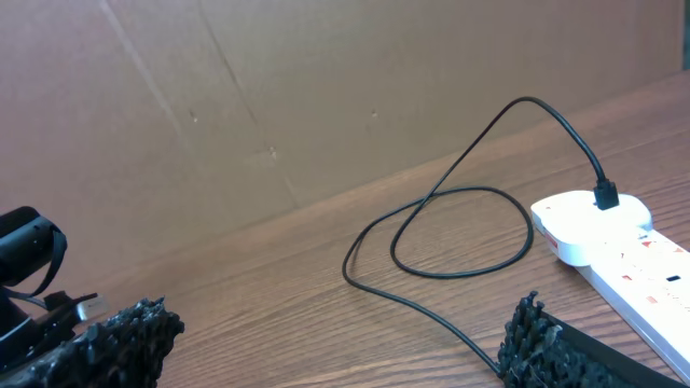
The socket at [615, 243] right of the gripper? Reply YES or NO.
YES.
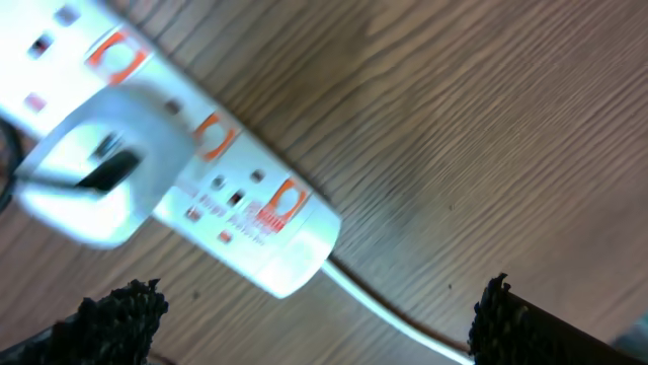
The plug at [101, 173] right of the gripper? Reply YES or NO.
NO.
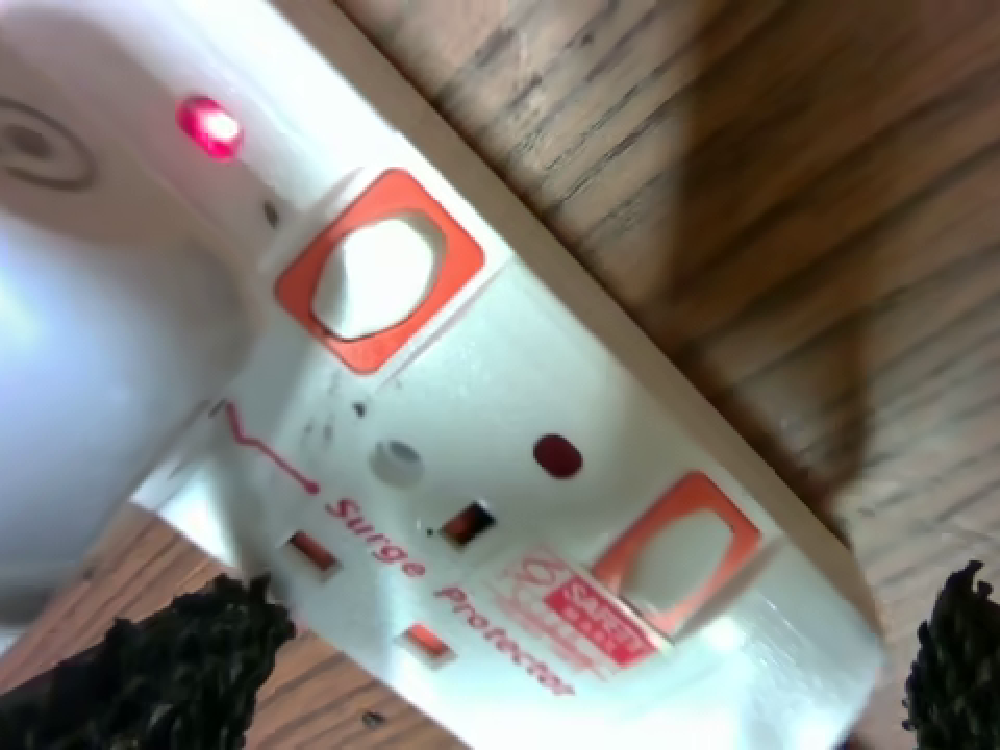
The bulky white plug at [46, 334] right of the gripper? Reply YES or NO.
NO.
